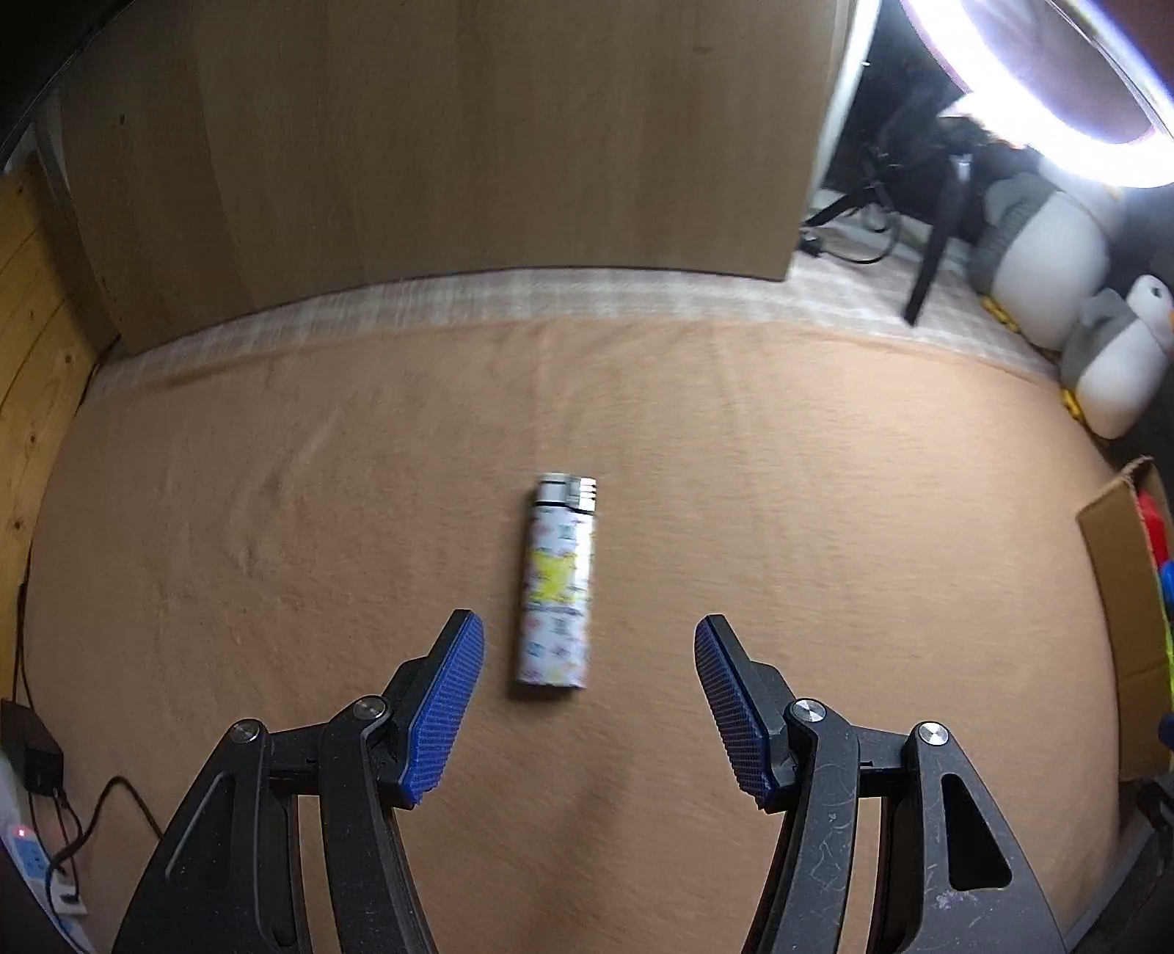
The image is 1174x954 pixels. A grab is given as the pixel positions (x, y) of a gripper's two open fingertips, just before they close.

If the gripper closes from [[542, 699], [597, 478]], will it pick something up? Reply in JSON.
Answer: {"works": true}

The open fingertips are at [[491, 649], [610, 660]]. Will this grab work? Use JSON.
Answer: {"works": true}

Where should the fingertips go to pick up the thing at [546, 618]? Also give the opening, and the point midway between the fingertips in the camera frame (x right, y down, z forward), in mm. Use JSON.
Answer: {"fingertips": [[528, 696], [605, 481]], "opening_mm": 90, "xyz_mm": [-8, 30, 166]}

